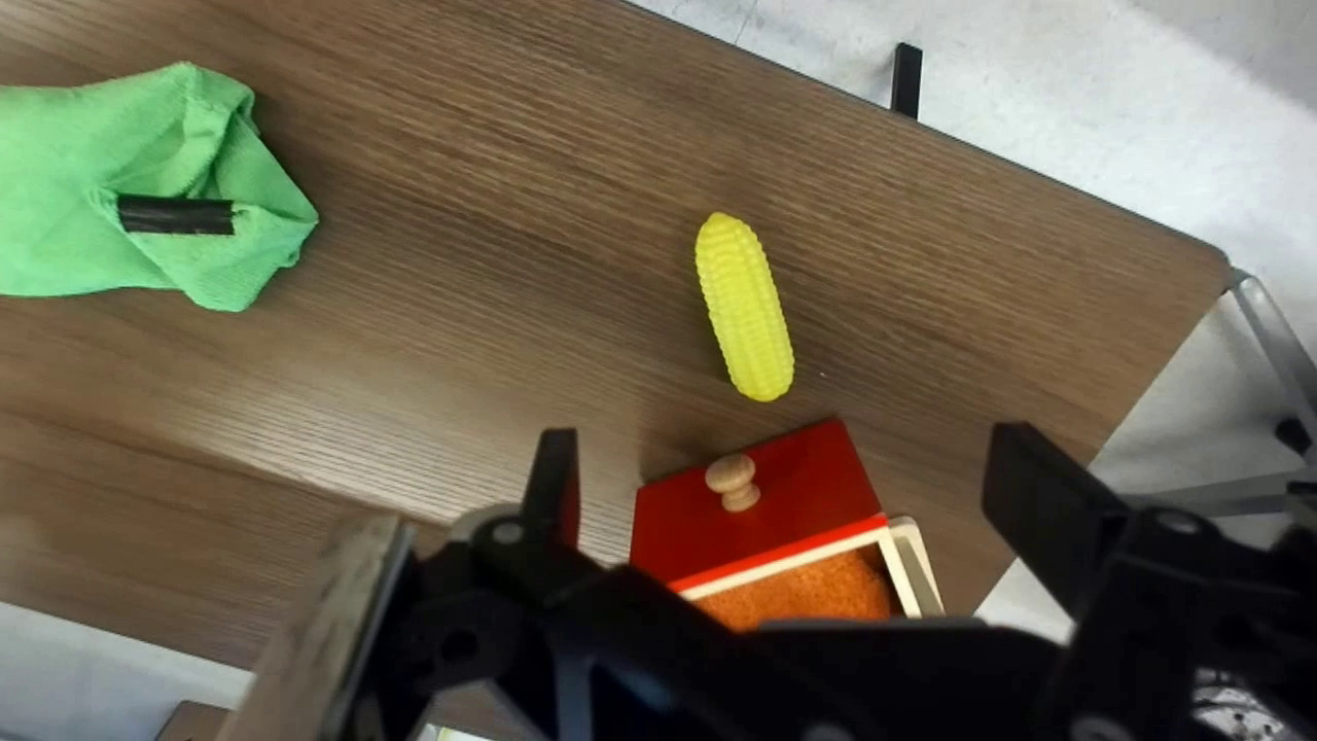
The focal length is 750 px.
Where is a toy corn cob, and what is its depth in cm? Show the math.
Pixel: (746, 308)
Opposite edges: (715, 213), (772, 400)
Size in pixels = sqrt((772 - 715)^2 + (400 - 213)^2) = 195 px
Physical size ≈ 8.9 cm
Depth = focal length * physical size / size in pixels = 750 * 8.9 / 195 = 34.2 cm
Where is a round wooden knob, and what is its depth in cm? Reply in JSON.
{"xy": [732, 481], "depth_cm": 36.0}
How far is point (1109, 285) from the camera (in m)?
0.351
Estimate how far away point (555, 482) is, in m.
0.131
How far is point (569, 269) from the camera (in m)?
0.357
